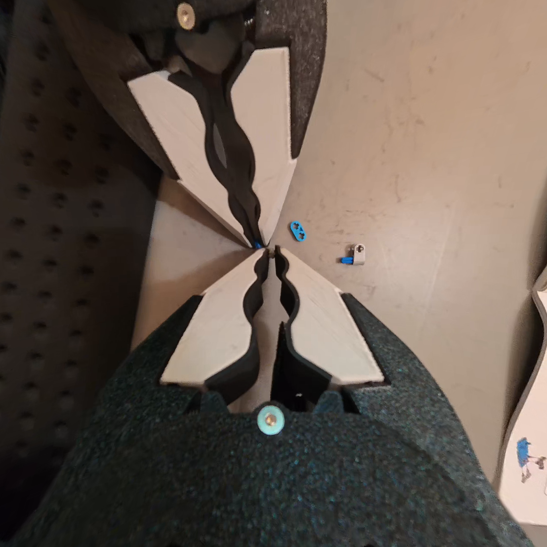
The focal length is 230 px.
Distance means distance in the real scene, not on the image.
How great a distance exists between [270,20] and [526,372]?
269 millimetres

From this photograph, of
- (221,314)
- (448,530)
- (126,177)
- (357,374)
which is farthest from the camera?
(126,177)

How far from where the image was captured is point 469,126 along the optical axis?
0.161 m

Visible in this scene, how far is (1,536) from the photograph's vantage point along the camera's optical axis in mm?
165

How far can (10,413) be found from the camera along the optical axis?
0.158 meters

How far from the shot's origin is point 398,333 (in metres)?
0.173

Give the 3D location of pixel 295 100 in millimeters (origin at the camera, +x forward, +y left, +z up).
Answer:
(95, -9, 71)

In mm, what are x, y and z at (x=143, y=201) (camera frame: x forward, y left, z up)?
(157, 89, 49)

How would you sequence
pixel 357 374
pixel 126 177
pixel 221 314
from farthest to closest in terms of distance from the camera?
pixel 126 177, pixel 221 314, pixel 357 374

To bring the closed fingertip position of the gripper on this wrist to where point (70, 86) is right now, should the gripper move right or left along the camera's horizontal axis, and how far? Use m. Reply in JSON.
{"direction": "left", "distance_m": 0.124}

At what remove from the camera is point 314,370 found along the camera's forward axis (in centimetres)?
6.6

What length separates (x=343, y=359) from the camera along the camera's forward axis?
0.069 m

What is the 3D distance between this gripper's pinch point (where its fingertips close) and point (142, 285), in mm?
102

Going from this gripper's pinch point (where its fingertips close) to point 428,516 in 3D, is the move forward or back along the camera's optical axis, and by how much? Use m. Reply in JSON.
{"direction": "back", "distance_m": 0.113}

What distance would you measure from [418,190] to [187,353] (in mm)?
182

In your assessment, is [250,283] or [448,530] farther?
[250,283]

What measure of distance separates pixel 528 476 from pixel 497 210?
8.11 inches

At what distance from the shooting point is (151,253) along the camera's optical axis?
0.170 meters

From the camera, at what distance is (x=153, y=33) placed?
0.079 meters

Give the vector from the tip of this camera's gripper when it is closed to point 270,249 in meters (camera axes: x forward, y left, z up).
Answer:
(0.017, 0.002, 0.002)

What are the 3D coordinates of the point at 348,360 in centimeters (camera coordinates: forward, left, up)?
(6.9, -2.2, -2.6)

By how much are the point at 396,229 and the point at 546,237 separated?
10.8cm

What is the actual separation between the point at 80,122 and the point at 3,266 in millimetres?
106

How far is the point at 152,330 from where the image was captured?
17.4cm

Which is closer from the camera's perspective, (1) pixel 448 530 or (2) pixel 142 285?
(1) pixel 448 530

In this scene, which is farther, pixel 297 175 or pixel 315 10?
pixel 297 175

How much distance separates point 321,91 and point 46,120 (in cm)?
18.0
